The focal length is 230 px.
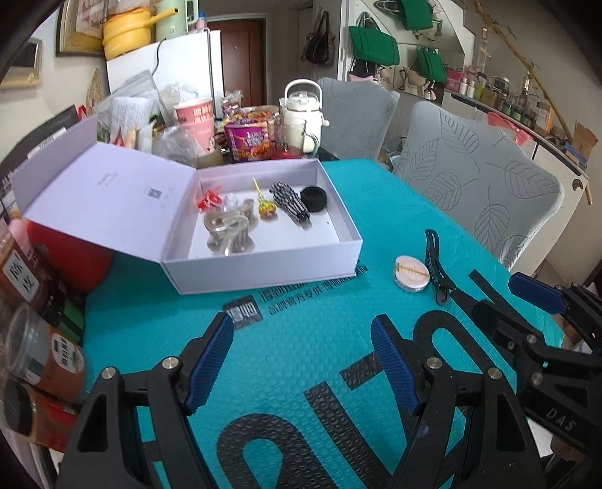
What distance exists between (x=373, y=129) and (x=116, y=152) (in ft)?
2.38

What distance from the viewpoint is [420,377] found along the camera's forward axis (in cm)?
6.3

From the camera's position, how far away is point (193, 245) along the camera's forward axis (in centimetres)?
31.4

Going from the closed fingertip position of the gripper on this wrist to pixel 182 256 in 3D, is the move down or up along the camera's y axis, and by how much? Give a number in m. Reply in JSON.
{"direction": "up", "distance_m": 0.033}

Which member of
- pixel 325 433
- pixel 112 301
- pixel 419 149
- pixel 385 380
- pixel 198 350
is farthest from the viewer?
pixel 419 149

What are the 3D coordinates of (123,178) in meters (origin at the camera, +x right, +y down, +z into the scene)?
(-0.255, -0.110, 0.249)

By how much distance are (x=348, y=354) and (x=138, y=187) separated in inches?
13.40

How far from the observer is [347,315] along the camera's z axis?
24.6 centimetres

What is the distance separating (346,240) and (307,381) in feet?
0.58

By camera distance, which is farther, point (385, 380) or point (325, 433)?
point (385, 380)

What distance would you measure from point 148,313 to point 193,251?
11.0 cm

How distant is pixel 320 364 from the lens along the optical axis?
208mm

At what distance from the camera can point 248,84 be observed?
116.34 inches

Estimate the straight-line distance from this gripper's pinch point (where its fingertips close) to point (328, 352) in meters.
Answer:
0.11

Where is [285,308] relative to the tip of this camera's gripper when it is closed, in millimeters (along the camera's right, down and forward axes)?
(-16, 25, 122)

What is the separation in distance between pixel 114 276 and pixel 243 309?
0.740ft

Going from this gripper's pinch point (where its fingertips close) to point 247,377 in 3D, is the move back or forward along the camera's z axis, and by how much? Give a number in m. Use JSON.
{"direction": "forward", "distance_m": 0.065}

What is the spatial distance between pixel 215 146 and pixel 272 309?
440 millimetres

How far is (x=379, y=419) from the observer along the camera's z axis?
16.6 centimetres

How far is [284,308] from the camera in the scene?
0.25 m

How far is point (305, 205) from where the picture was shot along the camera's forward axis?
363mm

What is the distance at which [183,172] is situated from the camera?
0.34 metres

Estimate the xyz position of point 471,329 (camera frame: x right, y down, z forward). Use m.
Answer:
(0.220, 0.096, 0.225)

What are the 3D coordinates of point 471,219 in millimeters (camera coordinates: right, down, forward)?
(398, -81, 425)

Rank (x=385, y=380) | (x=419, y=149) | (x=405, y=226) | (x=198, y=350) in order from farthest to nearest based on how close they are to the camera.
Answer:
1. (x=419, y=149)
2. (x=405, y=226)
3. (x=385, y=380)
4. (x=198, y=350)

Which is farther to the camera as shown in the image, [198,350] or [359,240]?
[359,240]
